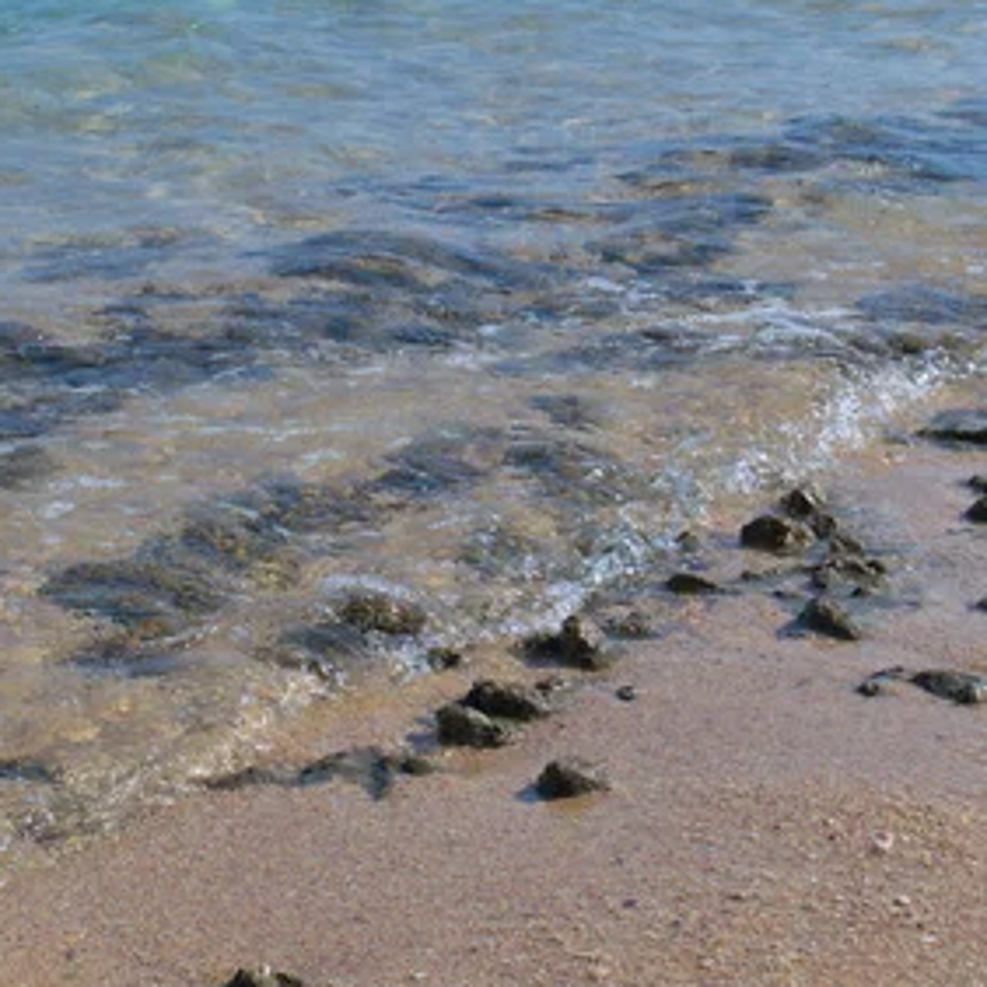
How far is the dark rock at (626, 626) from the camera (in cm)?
580.9
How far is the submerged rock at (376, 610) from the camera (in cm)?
583.6
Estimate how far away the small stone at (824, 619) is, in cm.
573.4
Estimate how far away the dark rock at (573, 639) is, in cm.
564.5
